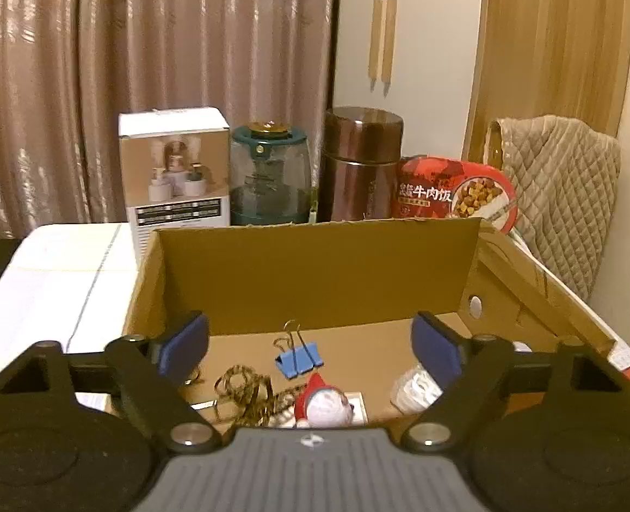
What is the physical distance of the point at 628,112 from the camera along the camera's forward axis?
0.733m

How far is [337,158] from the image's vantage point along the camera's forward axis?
52.2cm

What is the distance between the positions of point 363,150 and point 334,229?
0.588ft

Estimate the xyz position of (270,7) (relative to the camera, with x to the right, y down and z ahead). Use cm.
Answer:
(-14.7, -81.3, 115.2)

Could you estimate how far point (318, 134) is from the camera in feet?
4.663

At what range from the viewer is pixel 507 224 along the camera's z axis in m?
0.584

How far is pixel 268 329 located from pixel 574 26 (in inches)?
31.76

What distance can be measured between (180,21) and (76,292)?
3.519 ft

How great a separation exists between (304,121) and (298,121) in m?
0.023

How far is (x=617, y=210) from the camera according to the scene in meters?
0.819

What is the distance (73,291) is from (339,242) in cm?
33.5

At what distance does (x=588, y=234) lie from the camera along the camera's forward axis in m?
0.783

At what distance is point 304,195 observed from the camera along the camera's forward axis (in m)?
0.556

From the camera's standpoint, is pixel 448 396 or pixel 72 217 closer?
pixel 448 396

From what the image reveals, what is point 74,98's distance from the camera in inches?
44.11

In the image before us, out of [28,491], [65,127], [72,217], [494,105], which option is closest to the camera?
[28,491]

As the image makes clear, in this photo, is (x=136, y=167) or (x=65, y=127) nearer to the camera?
(x=136, y=167)

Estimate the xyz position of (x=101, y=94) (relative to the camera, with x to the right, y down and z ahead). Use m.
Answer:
(-0.691, -0.507, 1.104)

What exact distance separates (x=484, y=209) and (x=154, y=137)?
477 millimetres

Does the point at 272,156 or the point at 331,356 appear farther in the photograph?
the point at 272,156

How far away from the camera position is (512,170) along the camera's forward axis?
65.1cm

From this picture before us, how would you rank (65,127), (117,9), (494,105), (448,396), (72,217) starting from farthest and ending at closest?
(72,217)
(65,127)
(117,9)
(494,105)
(448,396)

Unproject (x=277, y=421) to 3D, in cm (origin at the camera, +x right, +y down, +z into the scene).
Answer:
(-3.0, 13.5, 31.1)
